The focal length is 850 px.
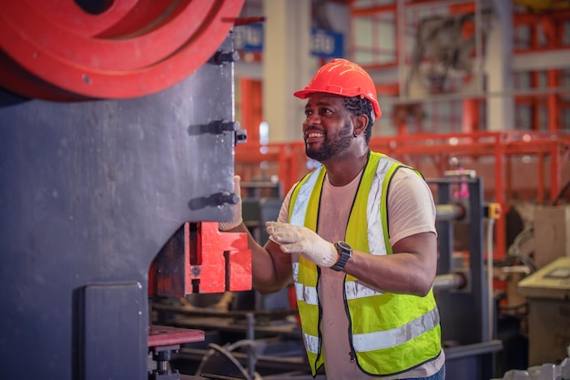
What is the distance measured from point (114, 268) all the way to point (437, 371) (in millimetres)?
1321

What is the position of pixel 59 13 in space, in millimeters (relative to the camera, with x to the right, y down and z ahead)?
(-413, -324, 1561)

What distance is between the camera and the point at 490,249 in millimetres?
5770

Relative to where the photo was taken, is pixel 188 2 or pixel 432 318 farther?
pixel 432 318

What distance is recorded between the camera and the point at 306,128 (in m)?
2.67

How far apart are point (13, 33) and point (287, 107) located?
42.2 ft

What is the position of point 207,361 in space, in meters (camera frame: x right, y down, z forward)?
(-0.40, 0.88, 4.37)

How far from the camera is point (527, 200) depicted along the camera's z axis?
12.7 m

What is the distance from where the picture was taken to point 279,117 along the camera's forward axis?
14.3 m

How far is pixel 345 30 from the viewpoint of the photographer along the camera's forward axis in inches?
645

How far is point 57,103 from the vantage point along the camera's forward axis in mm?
1583

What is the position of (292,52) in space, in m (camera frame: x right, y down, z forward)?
(0.13, -2.29, 14.18)

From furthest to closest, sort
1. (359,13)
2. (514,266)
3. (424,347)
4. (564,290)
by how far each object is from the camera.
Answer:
(359,13)
(514,266)
(564,290)
(424,347)

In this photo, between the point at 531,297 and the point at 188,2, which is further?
the point at 531,297

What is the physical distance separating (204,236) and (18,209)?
0.40 metres

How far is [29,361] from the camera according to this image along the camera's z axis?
1.54m

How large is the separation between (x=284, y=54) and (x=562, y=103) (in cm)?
1712

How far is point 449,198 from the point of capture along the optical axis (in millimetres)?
5852

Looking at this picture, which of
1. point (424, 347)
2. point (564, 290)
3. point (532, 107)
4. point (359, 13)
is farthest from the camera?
point (532, 107)

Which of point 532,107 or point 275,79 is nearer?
point 275,79

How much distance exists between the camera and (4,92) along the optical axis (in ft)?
5.04

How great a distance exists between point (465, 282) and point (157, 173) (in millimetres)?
4317

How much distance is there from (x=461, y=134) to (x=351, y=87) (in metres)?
7.71
